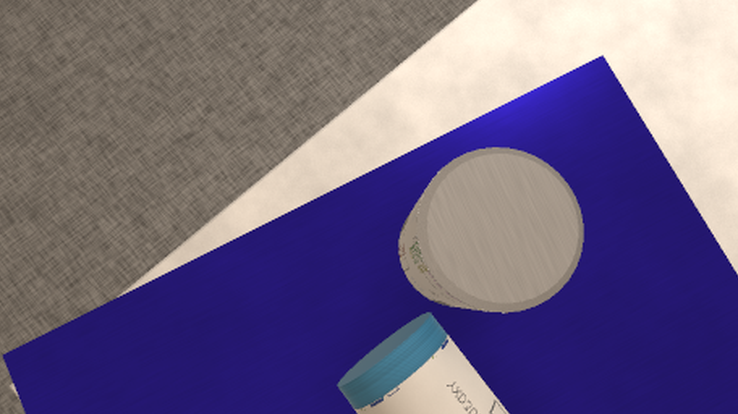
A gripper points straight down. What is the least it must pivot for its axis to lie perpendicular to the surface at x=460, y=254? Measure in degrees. approx. 0 deg
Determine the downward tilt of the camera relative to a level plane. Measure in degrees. approx. 80 deg
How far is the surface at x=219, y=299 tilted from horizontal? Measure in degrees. approx. 0 deg
